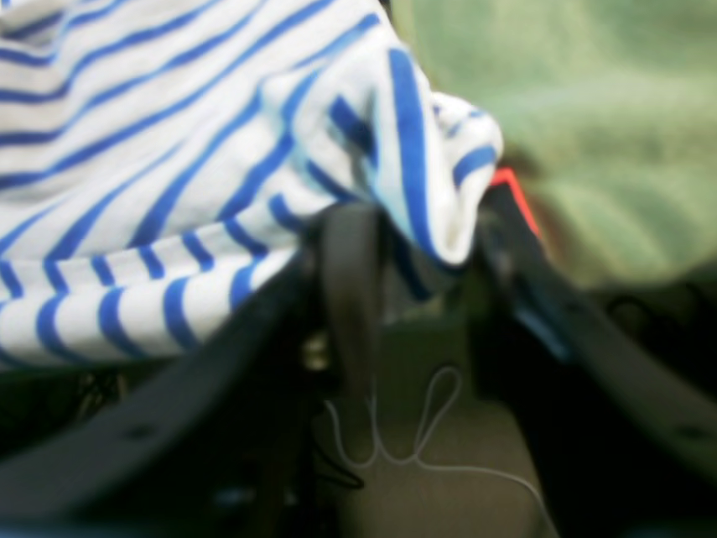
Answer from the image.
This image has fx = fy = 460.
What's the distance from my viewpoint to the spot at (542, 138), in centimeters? About 16.6 cm from the camera.
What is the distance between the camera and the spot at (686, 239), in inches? 5.9 in or so.
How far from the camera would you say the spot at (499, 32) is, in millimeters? It's 178 mm away.
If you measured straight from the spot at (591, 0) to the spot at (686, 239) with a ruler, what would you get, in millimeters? About 100 mm apart.
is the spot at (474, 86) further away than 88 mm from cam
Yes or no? yes
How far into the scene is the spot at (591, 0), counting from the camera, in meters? Close to 0.170 m.
